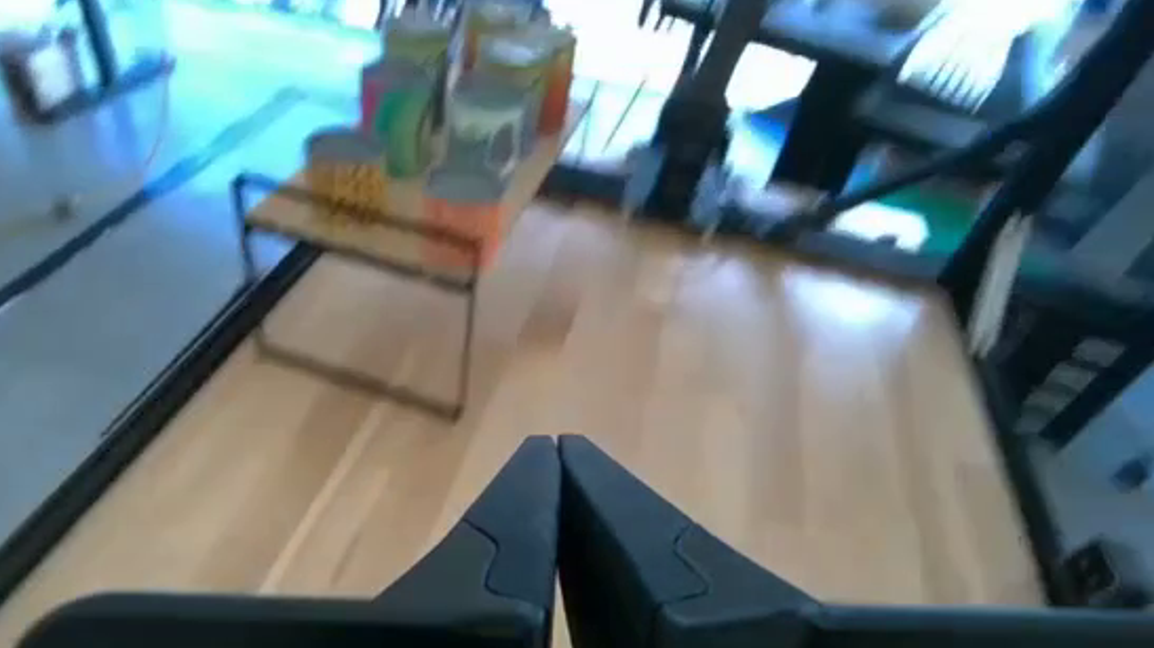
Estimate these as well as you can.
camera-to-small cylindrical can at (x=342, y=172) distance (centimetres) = 51.1
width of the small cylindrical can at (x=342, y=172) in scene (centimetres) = 6.0
